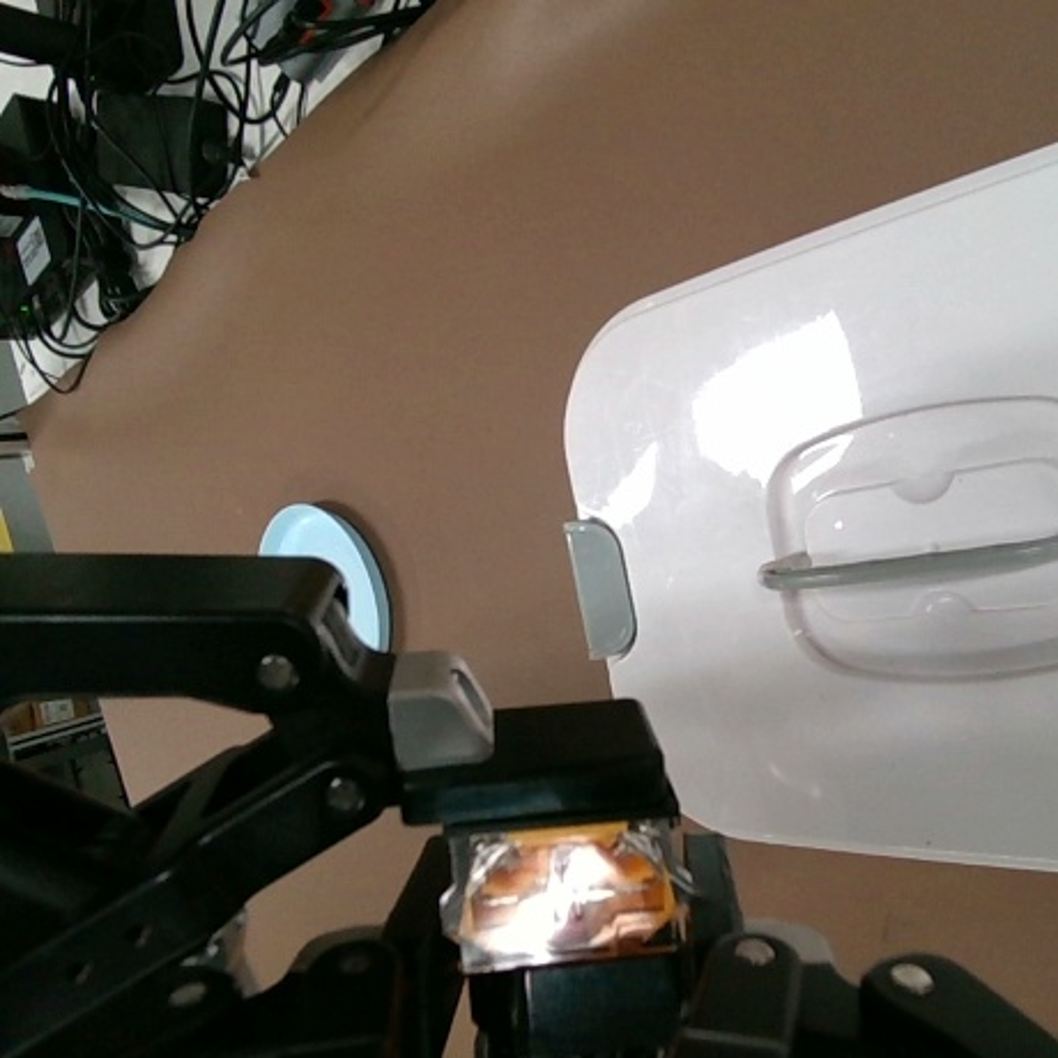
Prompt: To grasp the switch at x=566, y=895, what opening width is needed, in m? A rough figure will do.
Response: approx. 0.02 m

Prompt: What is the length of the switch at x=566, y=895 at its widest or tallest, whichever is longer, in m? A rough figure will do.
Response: approx. 0.03 m

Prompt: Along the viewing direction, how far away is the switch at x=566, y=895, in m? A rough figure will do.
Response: approx. 0.13 m

